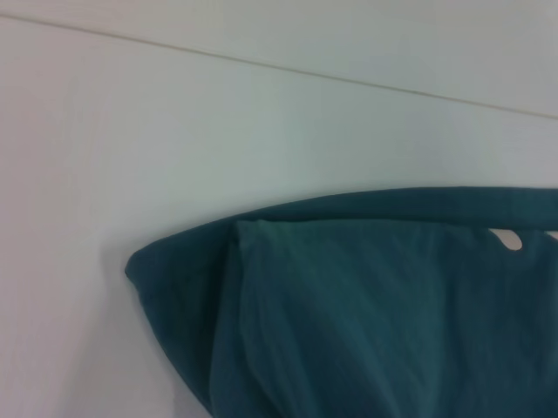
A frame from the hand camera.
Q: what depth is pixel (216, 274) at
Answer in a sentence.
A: The camera is separated from pixel (216, 274) by 258 millimetres.
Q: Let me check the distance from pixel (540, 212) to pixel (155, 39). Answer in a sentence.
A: The distance from pixel (540, 212) to pixel (155, 39) is 266 millimetres.
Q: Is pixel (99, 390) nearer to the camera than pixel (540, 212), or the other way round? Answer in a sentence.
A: Looking at pixel (540, 212) and pixel (99, 390), what sits nearer the lens is pixel (99, 390).
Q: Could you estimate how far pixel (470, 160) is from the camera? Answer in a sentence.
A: Measured from the camera, pixel (470, 160) is 353 millimetres away.
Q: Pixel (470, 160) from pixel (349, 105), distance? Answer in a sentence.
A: The estimated distance from pixel (349, 105) to pixel (470, 160) is 89 millimetres.
